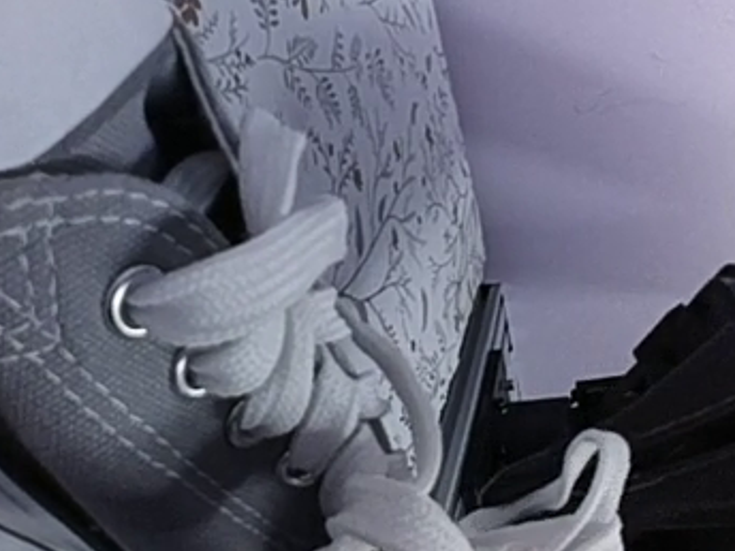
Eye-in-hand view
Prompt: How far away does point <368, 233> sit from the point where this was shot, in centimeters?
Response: Around 33.2 centimeters.

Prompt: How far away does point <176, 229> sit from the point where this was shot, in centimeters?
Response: Around 8.9 centimeters.

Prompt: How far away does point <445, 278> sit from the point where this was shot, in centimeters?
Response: Around 48.2 centimeters.

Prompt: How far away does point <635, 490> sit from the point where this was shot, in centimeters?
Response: Around 14.5 centimeters.

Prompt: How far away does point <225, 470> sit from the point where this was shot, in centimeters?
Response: Around 10.3 centimeters.

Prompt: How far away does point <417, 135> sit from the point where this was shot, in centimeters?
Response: Around 45.9 centimeters.

